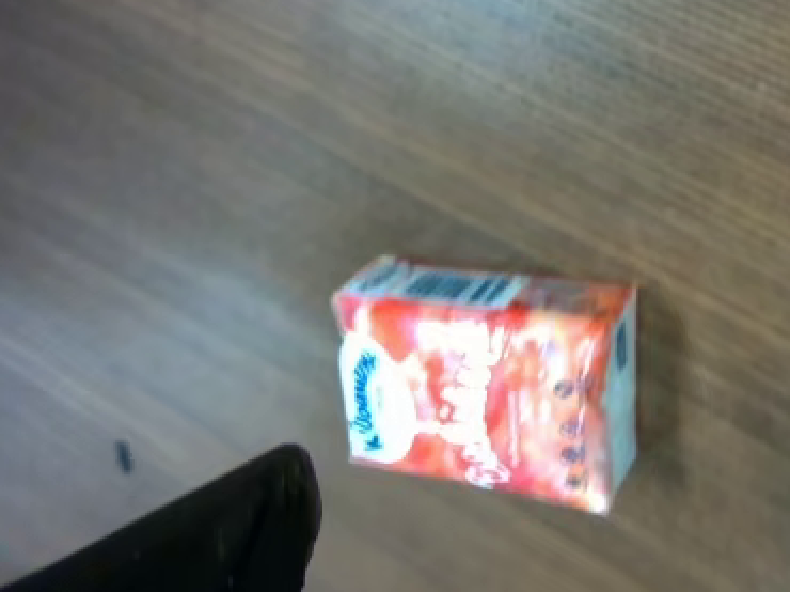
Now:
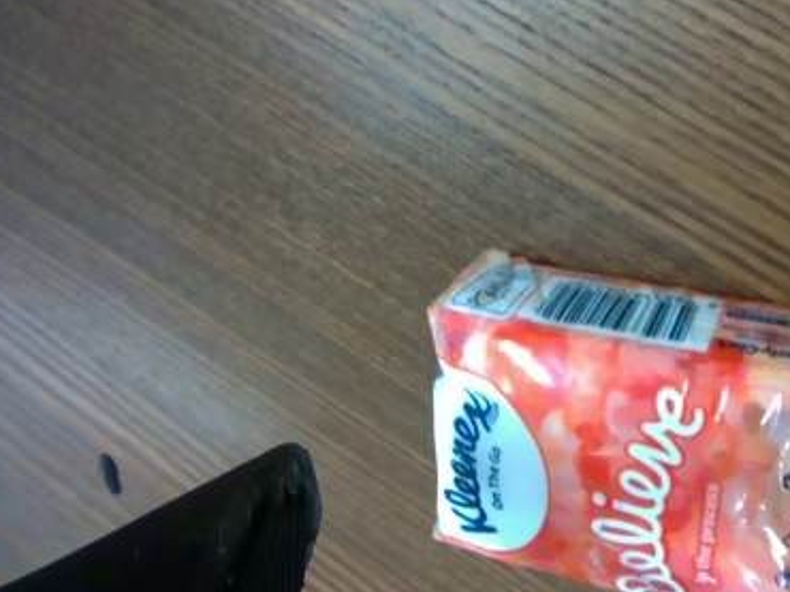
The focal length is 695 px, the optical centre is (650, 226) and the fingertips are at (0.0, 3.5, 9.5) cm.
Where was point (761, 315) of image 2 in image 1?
[551, 284]
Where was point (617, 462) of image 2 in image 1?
[451, 386]
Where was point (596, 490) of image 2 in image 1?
[441, 407]
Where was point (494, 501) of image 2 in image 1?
[381, 424]
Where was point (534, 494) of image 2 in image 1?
[405, 416]
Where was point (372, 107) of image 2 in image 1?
[297, 162]
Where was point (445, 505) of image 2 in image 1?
[352, 434]
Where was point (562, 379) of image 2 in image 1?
[415, 333]
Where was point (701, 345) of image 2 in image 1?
[503, 304]
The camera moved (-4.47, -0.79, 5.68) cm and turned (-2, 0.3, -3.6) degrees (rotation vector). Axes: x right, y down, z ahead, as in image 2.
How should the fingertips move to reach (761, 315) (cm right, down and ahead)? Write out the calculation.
In image 1: (551, 284)
Lens distortion: small
Without the rotation = (551, 284) rotated by (2, -0.3, 3.6) degrees = (545, 253)
Parallax in x = 545 - 761 = -216 px
Pixels from centre = 545 - 650 = -105 px
Depth = (focal length * move right - pixels from centre * move ahead) / parallax = (695 * (-4.47) - (-105) * 5.68) / (-216) = (-3106.65 - (-596.4)) / (-216) = -2510.25 / (-216) = 11.6 cm
Right of the camera = (x - centre x) * depth / focal length = (761 - 650) * 11.6 / 695 = 1.9 cm
Down from the camera = (y - centre y) * depth / focal length = (315 - 226) * 11.6 / 695 = 1.5 cm
Offset = (right, down, depth) - fingertips = (1.9, 1.5, 11.6) - (0.0, 3.5, 9.5) = (1.9, -2.0, 2.1) cm
Between the fingers? no
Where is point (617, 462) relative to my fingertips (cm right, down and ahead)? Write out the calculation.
In image 1: (451, 386)
Lens distortion: small
Without the rotation = (451, 386) rotated by (2, -0.3, 3.6) degrees = (440, 348)
Parallax in x = 440 - 617 = -177 px
Pixels from centre = 440 - 650 = -210 px
Depth = (focal length * move right - pixels from centre * move ahead) / parallax = (695 * (-4.47) - (-210) * 5.68) / (-177) = (-3106.65 - (-1192.8)) / (-177) = -1913.85 / (-177) = 10.8 cm
Right of the camera = (x - centre x) * depth / focal length = (617 - 650) * 10.8 / 695 = -0.5 cm
Down from the camera = (y - centre y) * depth / focal length = (462 - 226) * 10.8 / 695 = 3.7 cm
Offset = (right, down, depth) - fingertips = (-0.5, 3.7, 10.8) - (0.0, 3.5, 9.5) = (-0.5, 0.2, 1.3) cm
Between the fingers? maybe
